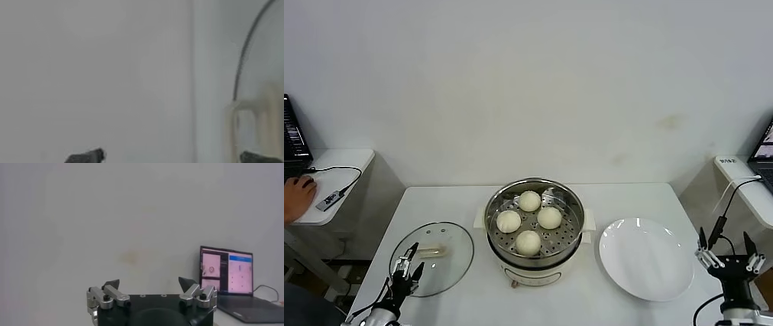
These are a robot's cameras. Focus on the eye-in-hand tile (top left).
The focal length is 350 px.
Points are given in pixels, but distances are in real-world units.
The distance separating the spot at (36, 87) and the spot at (75, 10) is roughly 145 mm.
Of the pair the spot at (36, 87) and the spot at (232, 82), the one farther out is the spot at (36, 87).
Judging by eye, the spot at (75, 10) is 605 mm from the camera.
The camera is separated from the spot at (107, 160) by 602 mm.
